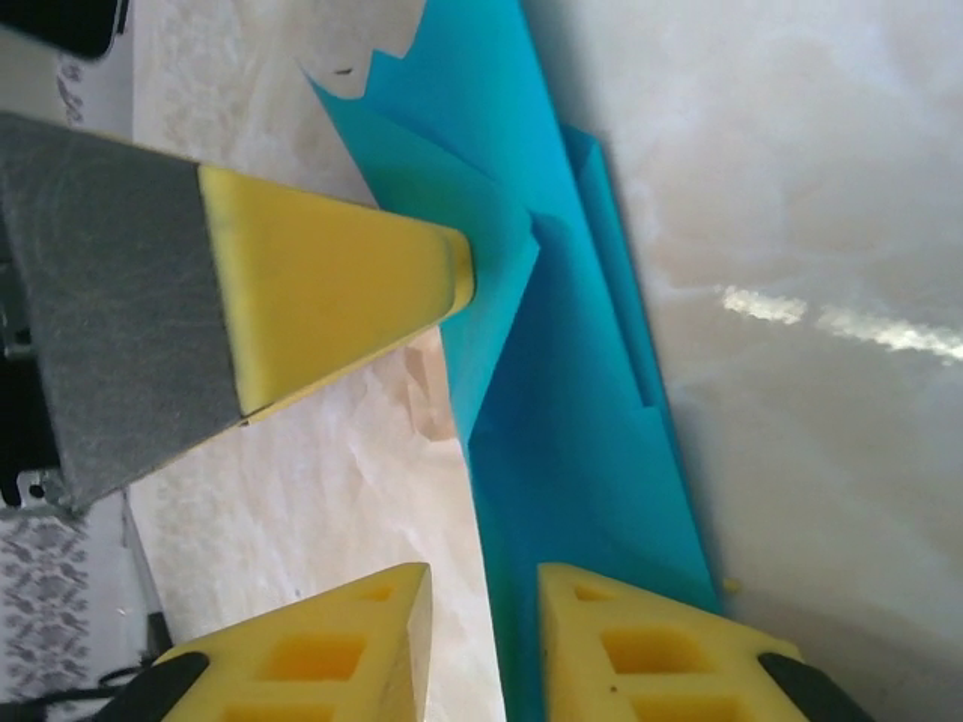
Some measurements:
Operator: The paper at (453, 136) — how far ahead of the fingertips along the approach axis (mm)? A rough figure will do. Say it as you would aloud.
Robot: sixty-four millimetres
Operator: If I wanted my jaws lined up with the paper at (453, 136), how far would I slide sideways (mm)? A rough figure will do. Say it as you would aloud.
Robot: six millimetres left
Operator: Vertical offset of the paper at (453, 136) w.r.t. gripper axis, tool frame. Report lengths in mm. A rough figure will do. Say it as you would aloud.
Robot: sixty-two millimetres up
